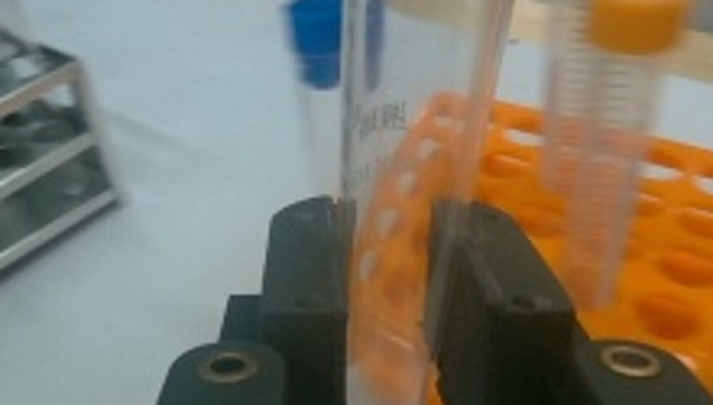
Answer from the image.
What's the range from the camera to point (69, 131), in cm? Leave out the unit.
30
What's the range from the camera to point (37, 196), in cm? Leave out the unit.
30
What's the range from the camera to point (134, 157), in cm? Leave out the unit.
36
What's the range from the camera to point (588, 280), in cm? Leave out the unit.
19
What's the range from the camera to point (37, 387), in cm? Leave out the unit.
25
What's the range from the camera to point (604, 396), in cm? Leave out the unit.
7
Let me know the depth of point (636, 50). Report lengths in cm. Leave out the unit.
15
